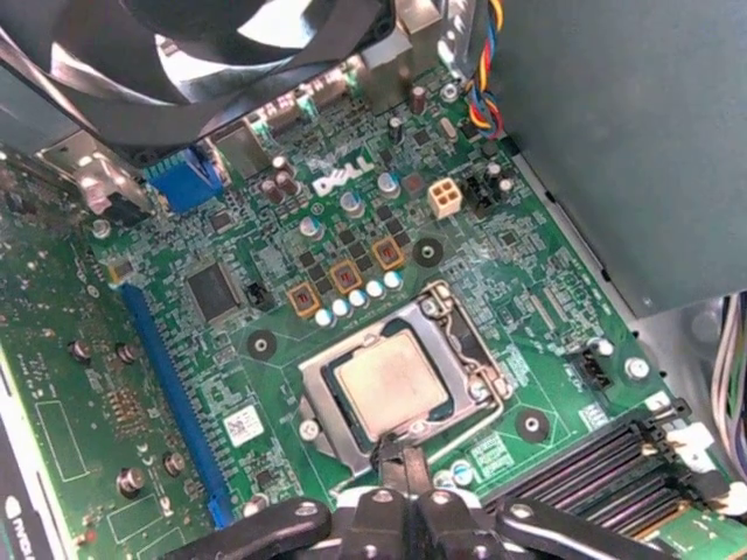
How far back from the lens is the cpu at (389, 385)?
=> 17.1 cm
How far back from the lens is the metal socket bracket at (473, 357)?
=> 17.5 cm
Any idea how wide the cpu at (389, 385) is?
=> 3.3 cm
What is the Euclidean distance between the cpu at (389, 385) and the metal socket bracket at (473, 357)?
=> 3.4 cm
